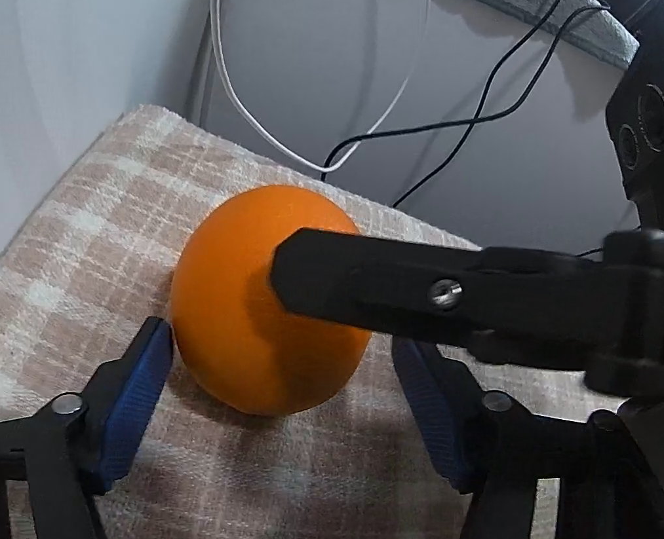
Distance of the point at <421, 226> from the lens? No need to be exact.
Around 9 inches
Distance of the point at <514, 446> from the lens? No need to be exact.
Around 3 inches
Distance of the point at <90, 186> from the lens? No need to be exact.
Around 6 inches
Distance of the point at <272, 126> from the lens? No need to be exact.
Around 14 inches
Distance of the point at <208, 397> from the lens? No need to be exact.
Around 5 inches
